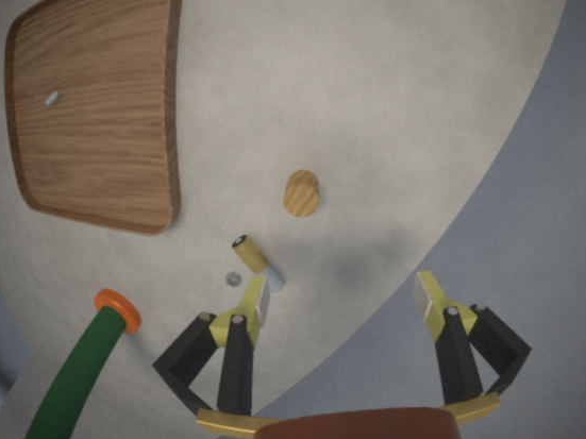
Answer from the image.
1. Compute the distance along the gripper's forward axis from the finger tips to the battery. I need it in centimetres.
10.7 centimetres
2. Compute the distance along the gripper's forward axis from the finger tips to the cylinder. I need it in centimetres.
8.8 centimetres
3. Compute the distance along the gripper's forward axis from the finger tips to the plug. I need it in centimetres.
10.6 centimetres
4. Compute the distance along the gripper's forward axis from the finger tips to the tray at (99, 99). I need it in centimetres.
11.7 centimetres
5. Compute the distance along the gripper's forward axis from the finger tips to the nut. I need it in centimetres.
12.2 centimetres
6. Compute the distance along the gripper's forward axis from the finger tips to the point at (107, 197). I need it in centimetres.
11.8 centimetres
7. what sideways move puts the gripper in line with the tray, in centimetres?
left: 24.2 centimetres
